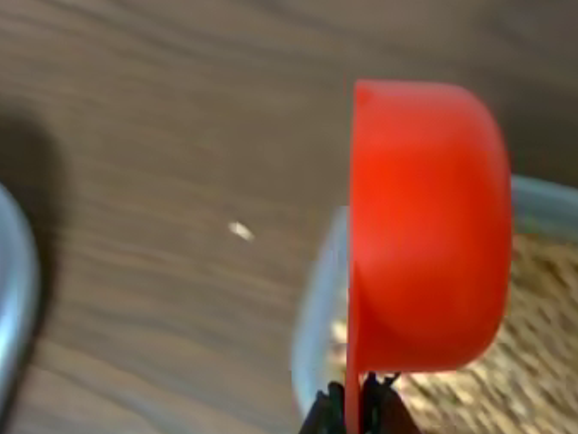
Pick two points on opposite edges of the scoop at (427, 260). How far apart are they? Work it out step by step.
True size ≈ 2.7 cm
Opposite edges: (350, 259), (508, 263)
Size in the image = √((508 − 350)² + (263 − 259)²) = 158 px
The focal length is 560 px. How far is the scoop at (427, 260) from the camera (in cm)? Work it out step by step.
Distance = focal length × true size / size in the image = 560 × 2.7 / 158 = 9.6 cm
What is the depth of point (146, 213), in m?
0.28
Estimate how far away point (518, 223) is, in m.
0.22
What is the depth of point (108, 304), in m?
0.27
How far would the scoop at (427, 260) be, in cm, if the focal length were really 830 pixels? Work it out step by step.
Distance = focal length × true size / size in the image = 830 × 2.7 / 158 = 14.2 cm
